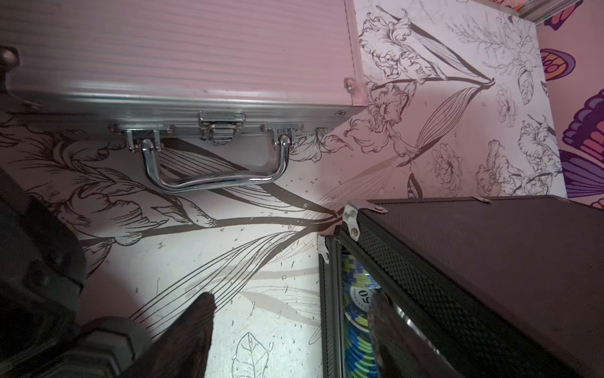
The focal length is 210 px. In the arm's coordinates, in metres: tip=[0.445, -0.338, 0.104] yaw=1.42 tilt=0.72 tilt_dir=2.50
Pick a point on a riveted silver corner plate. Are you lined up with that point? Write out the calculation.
Riveted silver corner plate: pixel (353, 206)
Where the gripper would land if lowered straight down: (254, 266)
Offset right in the picture ≈ 0.058 m
Offset up in the picture ≈ 0.044 m
Picture right, in the arm's axes = (cos(yaw), sin(yaw)) = (cos(1.42), sin(1.42)) = (0.150, 0.989)
Picture up, in the arm's axes = (-sin(yaw), cos(yaw)) = (-0.989, 0.150)
Move = offset right × picture right + offset up × picture up = 0.058 × (0.150, 0.989) + 0.044 × (-0.989, 0.150) = (-0.035, 0.064) m
Target = tip + move = (0.445, -0.338) + (-0.035, 0.064) = (0.410, -0.274) m
Distance to move = √((-0.035)² + 0.064²) = 0.073 m
Lined up (within 0.02 m)? 0.073 ≥ 0.02, so no
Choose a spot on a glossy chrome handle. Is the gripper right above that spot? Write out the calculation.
Glossy chrome handle: pixel (217, 180)
Where the gripper would land if lowered straight down: (254, 266)
Offset right in the picture ≈ -0.032 m
Offset up in the picture ≈ 0.065 m
Picture right, in the arm's axes = (cos(yaw), sin(yaw)) = (cos(1.42), sin(1.42)) = (0.150, 0.989)
Picture up, in the arm's axes = (-sin(yaw), cos(yaw)) = (-0.989, 0.150)
Move = offset right × picture right + offset up × picture up = -0.032 × (0.150, 0.989) + 0.065 × (-0.989, 0.150) = (-0.069, -0.022) m
Target = tip + move = (0.445, -0.338) + (-0.069, -0.022) = (0.376, -0.360) m
Distance to move = √((-0.069)² + (-0.022)²) = 0.072 m
Lined up (within 0.02 m)? 0.072 ≥ 0.02, so no
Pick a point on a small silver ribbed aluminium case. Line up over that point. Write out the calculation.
Small silver ribbed aluminium case: pixel (141, 71)
Where the gripper would land if lowered straight down: (254, 266)
Offset right in the picture ≈ -0.070 m
Offset up in the picture ≈ 0.104 m
Picture right, in the arm's axes = (cos(yaw), sin(yaw)) = (cos(1.42), sin(1.42)) = (0.150, 0.989)
Picture up, in the arm's axes = (-sin(yaw), cos(yaw)) = (-0.989, 0.150)
Move = offset right × picture right + offset up × picture up = -0.070 × (0.150, 0.989) + 0.104 × (-0.989, 0.150) = (-0.113, -0.054) m
Target = tip + move = (0.445, -0.338) + (-0.113, -0.054) = (0.332, -0.392) m
Distance to move = √((-0.113)² + (-0.054)²) = 0.125 m
Lined up before the move (within 0.02 m)? 0.125 ≥ 0.02, so no
